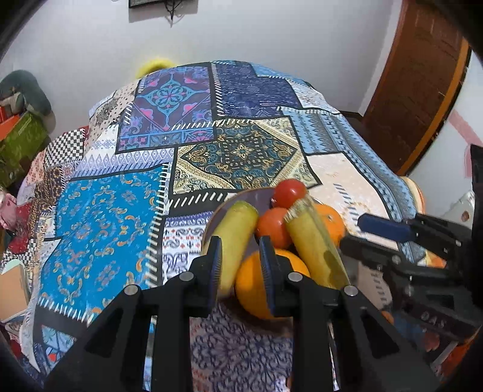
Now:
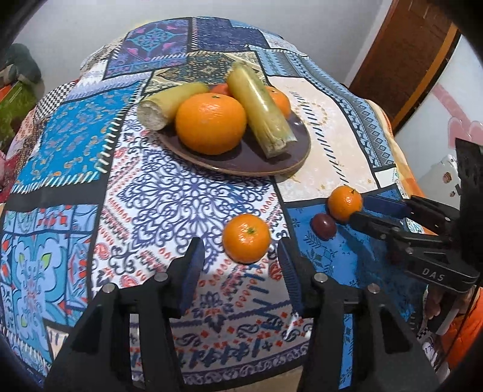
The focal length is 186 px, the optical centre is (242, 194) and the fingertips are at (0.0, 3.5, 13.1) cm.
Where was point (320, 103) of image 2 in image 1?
[366, 202]
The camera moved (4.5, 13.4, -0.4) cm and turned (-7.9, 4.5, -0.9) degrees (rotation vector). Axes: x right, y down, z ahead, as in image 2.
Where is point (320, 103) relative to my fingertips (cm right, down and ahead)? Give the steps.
Match in image 1: (366, 202)
Lens distortion: too large to triangulate
Estimated depth ≈ 26.8 cm
Right of the camera ≈ 13.2 cm
Down from the camera ≈ -15.4 cm
Offset = (right, down, depth) - fingertips = (13.2, -15.4, 26.8) - (0.0, 3.5, 13.1) = (13.2, -18.9, 13.7) cm
Between the fingers? no
